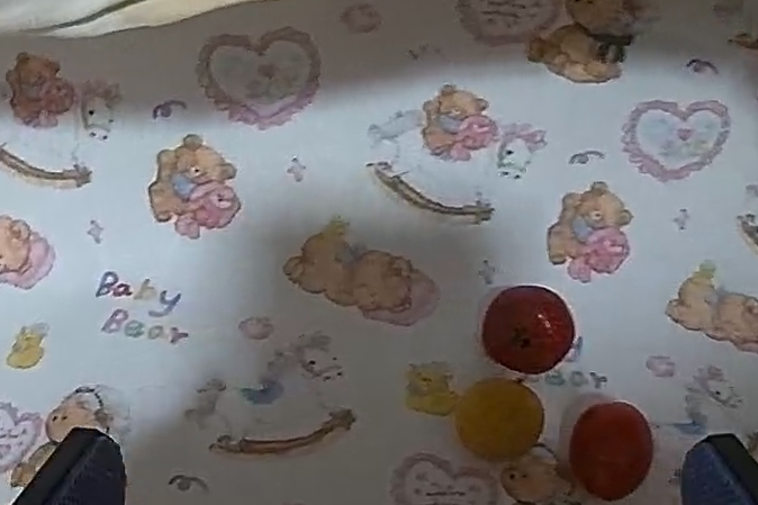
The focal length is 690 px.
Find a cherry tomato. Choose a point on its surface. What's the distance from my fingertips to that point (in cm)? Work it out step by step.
Where the fingertips would meet: at (396, 419), depth ≈ 13.1 cm
Cherry tomato: at (529, 328), depth ≈ 19.7 cm
Ahead = object depth - fingertip depth = 19.7 - 13.1 = 6.6 cm
Right of the fingertips ≈ 3.8 cm
Down from the fingertips ≈ -0.9 cm
Distance = √(ahead² + right² + down²) = √(6.6² + 3.8² + (-0.9)²) = 7.7 cm
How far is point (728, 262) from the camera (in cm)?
23.3
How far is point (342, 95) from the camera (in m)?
0.203
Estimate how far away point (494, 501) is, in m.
0.177
